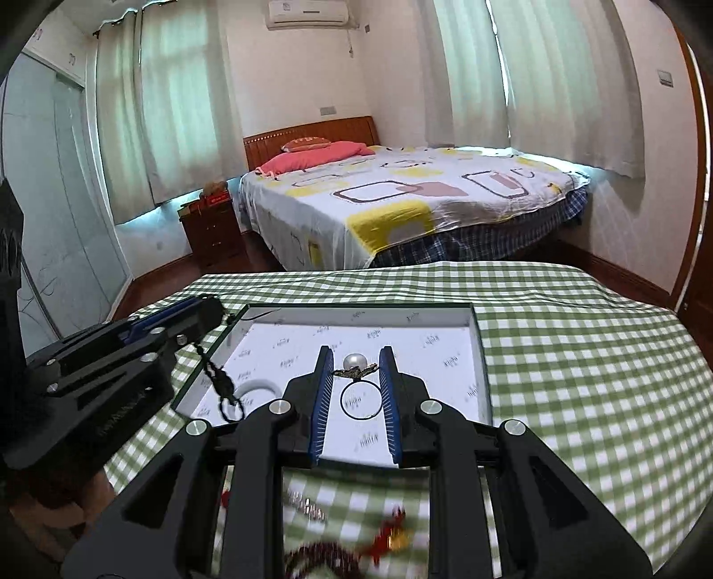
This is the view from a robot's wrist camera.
> Camera-to-pixel 312,79 range? Use inches. Format: JSON
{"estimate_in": 83.6}
> At what distance from the camera does pixel 329,214 appear? Use inches. Format: JSON
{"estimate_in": 25.0}
> Tell me the distance between the camera and pixel 388,174. Use inches. Format: JSON
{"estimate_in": 39.8}
